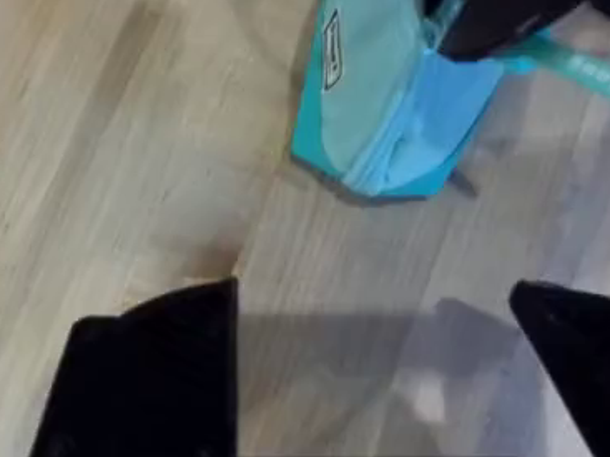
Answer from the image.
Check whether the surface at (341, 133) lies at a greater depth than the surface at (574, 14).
nope

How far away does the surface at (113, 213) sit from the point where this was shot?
0.303 m

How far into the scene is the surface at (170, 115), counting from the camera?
0.317 m

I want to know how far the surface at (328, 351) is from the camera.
0.294 m

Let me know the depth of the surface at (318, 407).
0.288 m

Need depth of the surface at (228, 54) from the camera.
0.326 m

